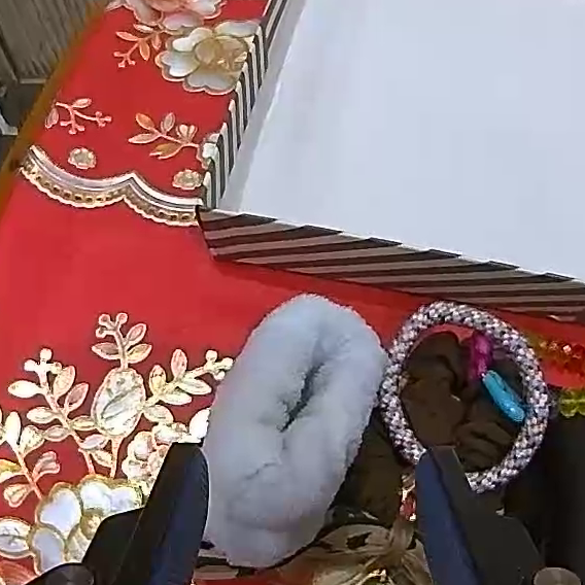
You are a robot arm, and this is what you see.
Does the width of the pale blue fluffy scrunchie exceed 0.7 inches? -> yes
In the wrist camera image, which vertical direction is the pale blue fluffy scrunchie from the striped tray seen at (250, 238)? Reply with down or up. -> down
